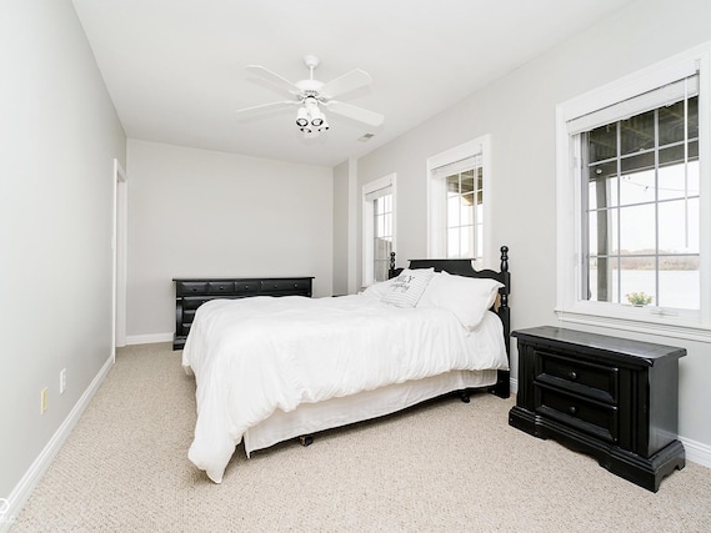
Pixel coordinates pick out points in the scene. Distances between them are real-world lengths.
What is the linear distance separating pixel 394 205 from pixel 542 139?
2.01m

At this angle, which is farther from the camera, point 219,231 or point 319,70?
point 219,231

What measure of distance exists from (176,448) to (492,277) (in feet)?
8.54

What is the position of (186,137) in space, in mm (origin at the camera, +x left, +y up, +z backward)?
(2131, 1627, -4640)

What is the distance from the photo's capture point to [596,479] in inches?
70.7

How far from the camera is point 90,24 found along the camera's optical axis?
2.47 m

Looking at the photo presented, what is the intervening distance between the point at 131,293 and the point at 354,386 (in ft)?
12.8

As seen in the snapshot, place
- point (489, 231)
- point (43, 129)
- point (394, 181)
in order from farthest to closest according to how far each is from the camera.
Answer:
point (394, 181), point (489, 231), point (43, 129)

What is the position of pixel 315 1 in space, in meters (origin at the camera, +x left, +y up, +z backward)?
(0.25, 1.63, -2.26)

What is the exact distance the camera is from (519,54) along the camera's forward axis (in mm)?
2800

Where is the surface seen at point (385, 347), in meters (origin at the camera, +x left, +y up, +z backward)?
(-0.19, -0.51, -2.30)

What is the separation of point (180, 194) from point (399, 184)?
2.96 metres

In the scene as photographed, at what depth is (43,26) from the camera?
1.86 meters

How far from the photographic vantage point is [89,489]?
5.56ft

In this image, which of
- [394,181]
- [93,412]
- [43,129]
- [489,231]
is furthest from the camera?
[394,181]

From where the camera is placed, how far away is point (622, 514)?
154 cm

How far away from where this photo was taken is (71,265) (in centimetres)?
236

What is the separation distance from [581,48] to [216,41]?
2571 mm

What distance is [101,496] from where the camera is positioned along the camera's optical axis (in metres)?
1.65

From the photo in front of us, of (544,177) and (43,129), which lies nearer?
(43,129)

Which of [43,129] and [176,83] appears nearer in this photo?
[43,129]

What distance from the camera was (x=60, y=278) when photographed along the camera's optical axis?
2.13 m

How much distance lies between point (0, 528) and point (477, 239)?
3.52 metres
